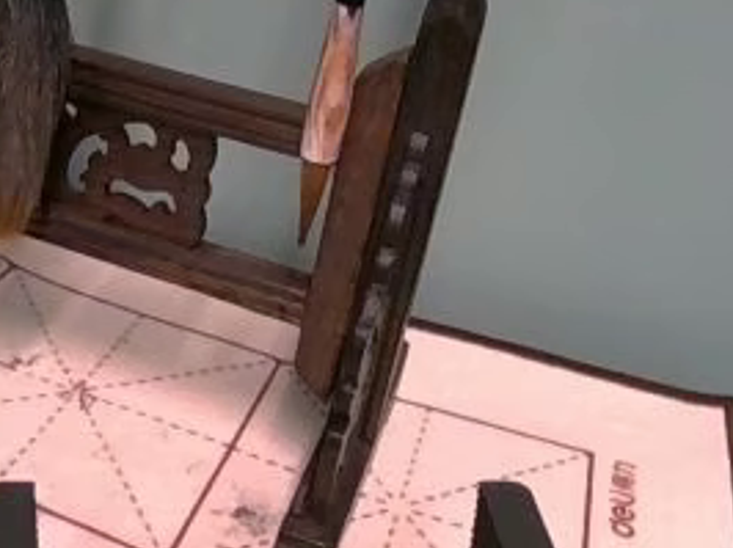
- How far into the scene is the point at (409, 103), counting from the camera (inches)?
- 9.9 inches
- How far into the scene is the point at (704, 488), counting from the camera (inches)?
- 13.6 inches
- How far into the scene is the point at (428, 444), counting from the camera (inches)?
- 13.3 inches
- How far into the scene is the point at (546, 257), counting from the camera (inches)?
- 15.6 inches
